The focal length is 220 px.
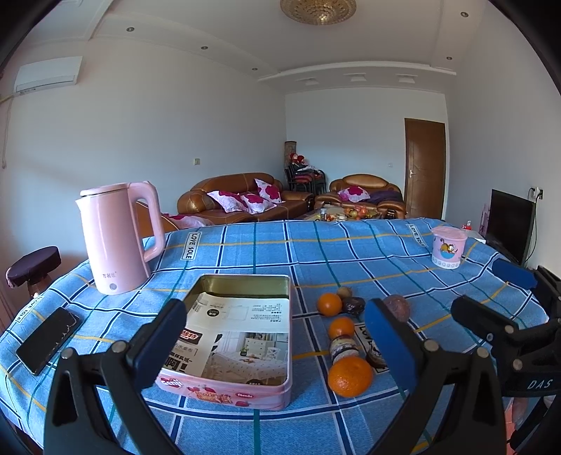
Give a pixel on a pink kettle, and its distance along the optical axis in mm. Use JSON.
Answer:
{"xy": [117, 238], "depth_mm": 333}

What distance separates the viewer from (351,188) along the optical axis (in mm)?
3418

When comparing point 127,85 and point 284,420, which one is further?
point 127,85

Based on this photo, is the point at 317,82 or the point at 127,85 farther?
the point at 317,82

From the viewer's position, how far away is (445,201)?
320.8 cm

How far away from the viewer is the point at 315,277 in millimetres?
401

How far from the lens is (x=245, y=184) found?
3.09 metres

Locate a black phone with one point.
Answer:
(47, 340)

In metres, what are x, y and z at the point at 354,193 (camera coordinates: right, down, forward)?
(1.331, -0.767, 3.320)

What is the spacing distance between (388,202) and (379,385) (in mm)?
3440

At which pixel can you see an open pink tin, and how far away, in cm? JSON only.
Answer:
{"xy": [242, 340], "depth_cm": 25.6}

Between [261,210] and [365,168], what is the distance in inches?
98.39

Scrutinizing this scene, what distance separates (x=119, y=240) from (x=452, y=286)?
0.67 metres

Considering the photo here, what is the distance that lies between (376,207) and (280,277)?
3100 mm

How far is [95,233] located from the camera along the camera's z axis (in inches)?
11.97

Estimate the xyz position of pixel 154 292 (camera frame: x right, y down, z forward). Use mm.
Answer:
(-227, 100, 352)

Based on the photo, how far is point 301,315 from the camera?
0.30m

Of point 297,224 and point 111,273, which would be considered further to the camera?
point 297,224

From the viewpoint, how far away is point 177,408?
0.15m

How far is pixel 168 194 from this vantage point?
2.35 m
